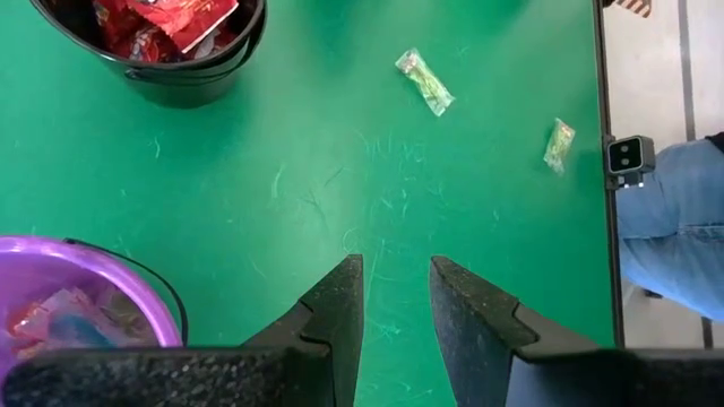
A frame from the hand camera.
Q1. Estimate the camera's range to the point at 691,79.
A: 0.997 metres
B: 2.002 metres
A1. B

Q2. Estimate the camera's range to the point at 692,343.
A: 1.697 metres
B: 1.210 metres
A2. A

Q3. Estimate the camera's range to the point at 483,299.
A: 0.153 metres
B: 0.076 metres
A3. B

Q4. Estimate the camera's range to the point at 596,37.
A: 0.811 metres
B: 0.364 metres
C: 0.244 metres
D: 0.543 metres
A4. D

Q5. Estimate the camera's range to the point at 552,127.
A: 0.490 metres
B: 0.842 metres
A5. A

Q6. Estimate the camera's range to the point at 370,195.
A: 0.172 metres
B: 0.592 metres
C: 0.392 metres
D: 0.259 metres
A6. C

Q7. From where this photo was taken, how far away is the point at 536,327?
A: 0.109 metres
B: 0.064 metres
A7. B

